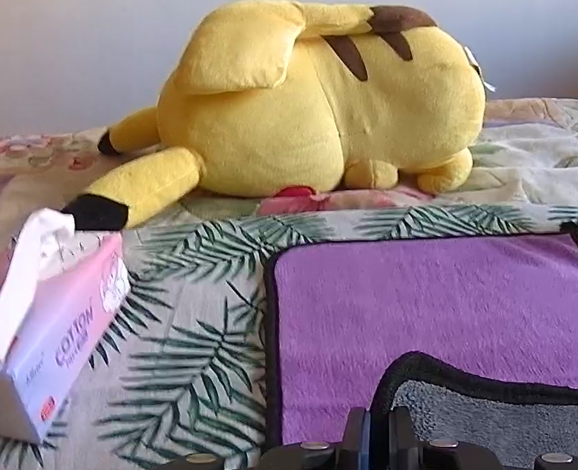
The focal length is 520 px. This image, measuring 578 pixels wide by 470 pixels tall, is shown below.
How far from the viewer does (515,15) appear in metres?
1.473

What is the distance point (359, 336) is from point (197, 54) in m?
0.336

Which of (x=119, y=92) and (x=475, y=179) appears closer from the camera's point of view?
(x=475, y=179)

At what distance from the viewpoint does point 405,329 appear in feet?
1.069

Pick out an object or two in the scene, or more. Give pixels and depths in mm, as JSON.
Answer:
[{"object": "yellow plush toy", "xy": [309, 103], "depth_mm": 551}, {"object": "pink tissue box", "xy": [37, 333], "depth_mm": 261}, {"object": "purple towel", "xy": [463, 305], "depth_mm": 347}]

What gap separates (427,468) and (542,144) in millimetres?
770

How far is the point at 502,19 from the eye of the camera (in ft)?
4.858

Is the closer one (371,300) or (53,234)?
(53,234)

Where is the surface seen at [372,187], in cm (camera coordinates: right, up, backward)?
(9.5, 5.5, -59.3)

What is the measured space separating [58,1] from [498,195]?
1.447 meters

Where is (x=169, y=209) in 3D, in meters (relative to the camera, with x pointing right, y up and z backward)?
(-0.127, 0.029, -0.544)

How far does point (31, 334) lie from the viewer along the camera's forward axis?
0.259 m

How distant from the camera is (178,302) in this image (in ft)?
1.213

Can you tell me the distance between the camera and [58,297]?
29.1 centimetres

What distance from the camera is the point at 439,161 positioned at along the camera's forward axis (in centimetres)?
59.6

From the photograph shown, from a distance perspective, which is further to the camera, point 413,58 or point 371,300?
point 413,58

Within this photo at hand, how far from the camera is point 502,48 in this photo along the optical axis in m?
1.525

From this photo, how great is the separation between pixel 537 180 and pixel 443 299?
1.160 feet
